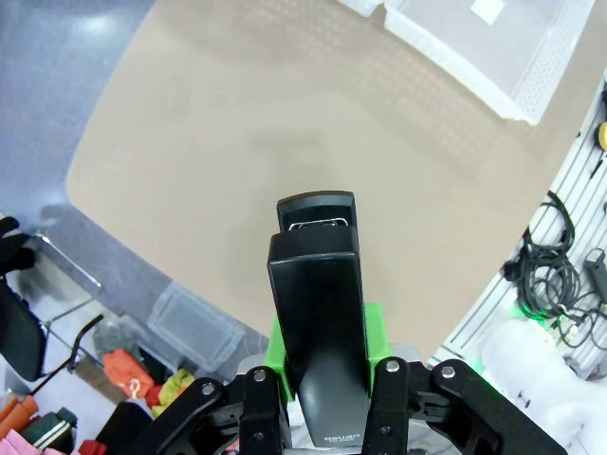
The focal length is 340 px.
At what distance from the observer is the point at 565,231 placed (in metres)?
0.537

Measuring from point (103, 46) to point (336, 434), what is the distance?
1711 mm

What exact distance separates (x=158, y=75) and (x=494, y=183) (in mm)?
459

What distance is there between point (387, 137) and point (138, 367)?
1.397 m

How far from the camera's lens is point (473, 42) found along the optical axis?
1.174 ft

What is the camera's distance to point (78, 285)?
1453mm

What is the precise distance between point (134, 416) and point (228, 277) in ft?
4.033

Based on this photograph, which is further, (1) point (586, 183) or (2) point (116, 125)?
(1) point (586, 183)

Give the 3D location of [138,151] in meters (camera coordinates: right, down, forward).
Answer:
(-0.219, -0.108, 0.410)

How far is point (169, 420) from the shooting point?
0.284ft

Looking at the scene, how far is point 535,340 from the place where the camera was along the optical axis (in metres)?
0.505

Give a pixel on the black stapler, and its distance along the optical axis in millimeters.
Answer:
(319, 313), 108 millimeters

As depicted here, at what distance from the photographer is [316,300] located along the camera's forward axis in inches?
4.19

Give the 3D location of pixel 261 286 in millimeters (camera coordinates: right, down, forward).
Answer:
(-57, 70, 445)

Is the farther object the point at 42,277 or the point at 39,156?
the point at 42,277

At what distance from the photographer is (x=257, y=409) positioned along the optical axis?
3.52 inches

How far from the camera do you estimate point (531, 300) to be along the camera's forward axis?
0.535m

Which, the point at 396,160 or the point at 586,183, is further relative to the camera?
the point at 586,183
